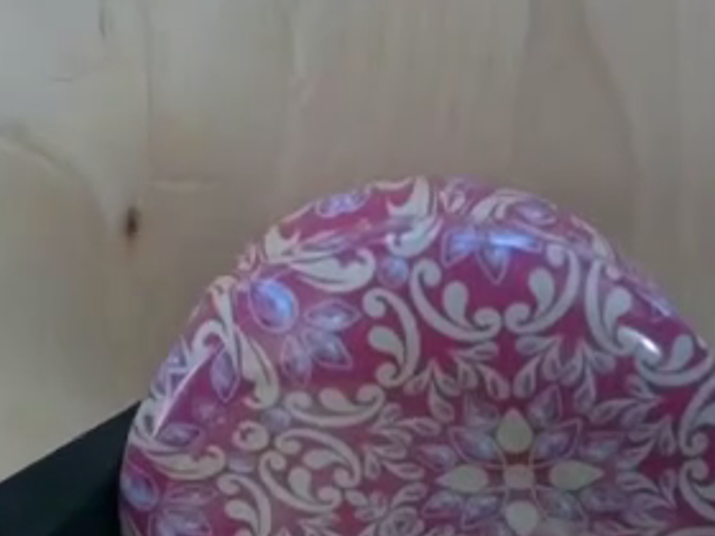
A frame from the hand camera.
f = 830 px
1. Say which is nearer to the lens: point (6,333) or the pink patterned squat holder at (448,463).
The pink patterned squat holder at (448,463)
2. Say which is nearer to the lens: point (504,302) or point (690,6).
Point (504,302)
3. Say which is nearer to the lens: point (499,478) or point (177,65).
Point (499,478)
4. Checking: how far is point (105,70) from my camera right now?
10.5 cm
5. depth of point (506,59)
10.3 cm
